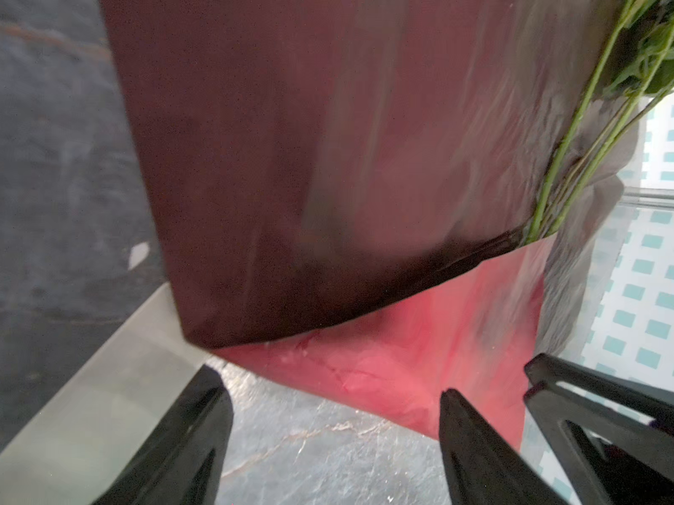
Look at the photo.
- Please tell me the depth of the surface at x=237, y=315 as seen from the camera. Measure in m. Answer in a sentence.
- The surface at x=237, y=315 is at a depth of 0.09 metres.
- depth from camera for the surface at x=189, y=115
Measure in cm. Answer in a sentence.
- Along the camera's viewing axis, the surface at x=189, y=115 is 7 centimetres out.
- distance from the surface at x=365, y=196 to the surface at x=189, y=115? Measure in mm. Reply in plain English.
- Straight-line distance, the surface at x=365, y=196 to the surface at x=189, y=115: 68 millimetres.
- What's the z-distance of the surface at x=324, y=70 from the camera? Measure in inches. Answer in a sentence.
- Relative to the camera, the surface at x=324, y=70 sits at a depth of 4 inches.
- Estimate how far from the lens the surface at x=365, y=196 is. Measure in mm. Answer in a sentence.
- In this image, the depth of the surface at x=365, y=196 is roughly 116 millimetres.
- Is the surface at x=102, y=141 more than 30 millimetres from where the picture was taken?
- yes
